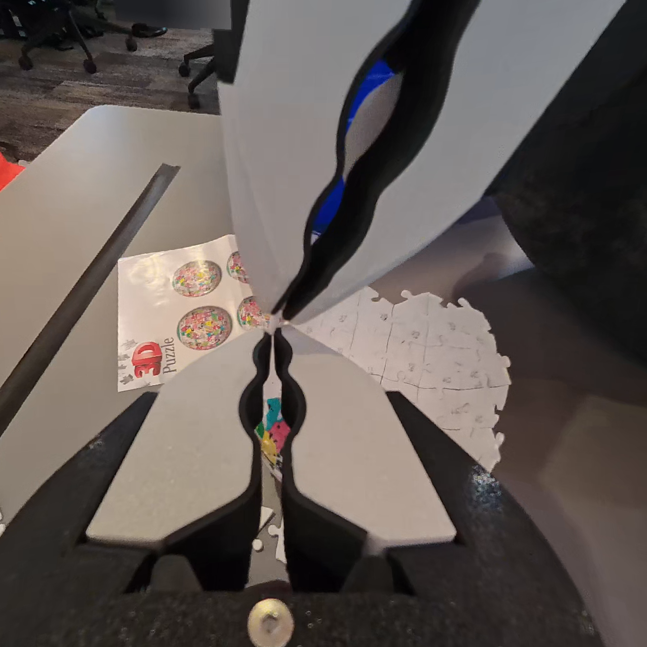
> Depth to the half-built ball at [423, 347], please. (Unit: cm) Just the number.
24.2
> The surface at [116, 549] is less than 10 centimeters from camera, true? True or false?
true
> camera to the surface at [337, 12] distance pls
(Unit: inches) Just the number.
2.7
